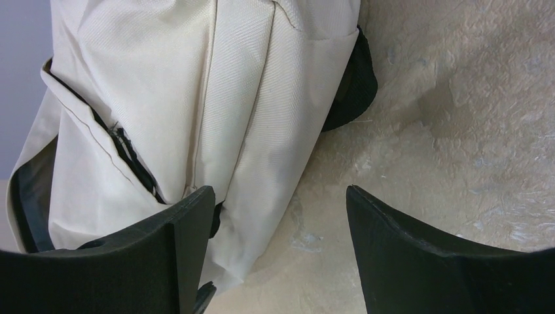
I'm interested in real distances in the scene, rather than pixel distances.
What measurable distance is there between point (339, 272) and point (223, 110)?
151 millimetres

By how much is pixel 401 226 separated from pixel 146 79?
0.510 feet

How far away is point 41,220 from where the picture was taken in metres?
0.33

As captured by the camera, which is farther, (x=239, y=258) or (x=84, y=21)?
(x=239, y=258)

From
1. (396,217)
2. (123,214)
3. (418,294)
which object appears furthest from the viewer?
(123,214)

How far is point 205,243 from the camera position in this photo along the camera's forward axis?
13.1cm

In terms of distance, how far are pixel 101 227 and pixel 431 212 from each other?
0.31m

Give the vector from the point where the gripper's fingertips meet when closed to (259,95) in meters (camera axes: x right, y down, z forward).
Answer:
(-0.011, -0.050, 0.001)

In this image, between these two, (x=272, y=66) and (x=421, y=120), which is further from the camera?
(x=421, y=120)

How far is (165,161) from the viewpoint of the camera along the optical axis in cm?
18.4

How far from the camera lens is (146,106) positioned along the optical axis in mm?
171

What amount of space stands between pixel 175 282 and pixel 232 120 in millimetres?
93

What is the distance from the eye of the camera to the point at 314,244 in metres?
0.23

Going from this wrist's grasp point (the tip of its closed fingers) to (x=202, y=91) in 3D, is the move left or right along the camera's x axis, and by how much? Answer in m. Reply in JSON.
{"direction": "left", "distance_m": 0.044}

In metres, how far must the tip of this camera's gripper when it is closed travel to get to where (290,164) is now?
0.02

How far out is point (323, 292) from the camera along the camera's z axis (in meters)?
0.23

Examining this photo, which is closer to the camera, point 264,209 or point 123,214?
point 264,209

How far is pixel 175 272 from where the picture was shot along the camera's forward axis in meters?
0.10

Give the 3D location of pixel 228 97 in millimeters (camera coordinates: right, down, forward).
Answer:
(-30, -35, 153)

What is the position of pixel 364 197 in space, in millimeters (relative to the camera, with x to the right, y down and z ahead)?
(35, 15, 123)

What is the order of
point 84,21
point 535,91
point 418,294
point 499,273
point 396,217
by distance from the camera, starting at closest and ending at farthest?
1. point 499,273
2. point 418,294
3. point 396,217
4. point 535,91
5. point 84,21

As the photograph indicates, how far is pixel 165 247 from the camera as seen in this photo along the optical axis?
88mm

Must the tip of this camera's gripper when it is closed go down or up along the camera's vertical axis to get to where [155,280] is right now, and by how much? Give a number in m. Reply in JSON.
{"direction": "down", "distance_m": 0.019}

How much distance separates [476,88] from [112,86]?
0.20 meters

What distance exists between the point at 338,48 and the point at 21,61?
631 mm

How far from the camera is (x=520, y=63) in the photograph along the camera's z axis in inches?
5.07

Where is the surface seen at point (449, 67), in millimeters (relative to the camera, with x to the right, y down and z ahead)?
(86, -49, 146)
